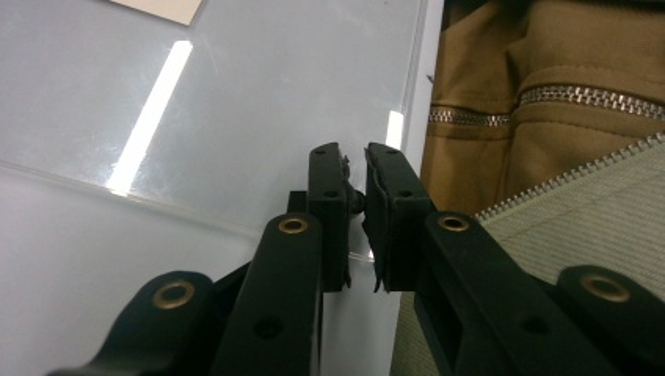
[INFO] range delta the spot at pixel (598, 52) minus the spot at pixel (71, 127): 2.4 centimetres.
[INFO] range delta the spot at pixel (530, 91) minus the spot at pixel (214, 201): 3.5 centimetres.
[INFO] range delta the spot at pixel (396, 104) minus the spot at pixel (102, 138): 2.6 centimetres.
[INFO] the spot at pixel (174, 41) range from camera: 12.6 centimetres.
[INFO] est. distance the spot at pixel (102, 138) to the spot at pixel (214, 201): 4.1 centimetres.
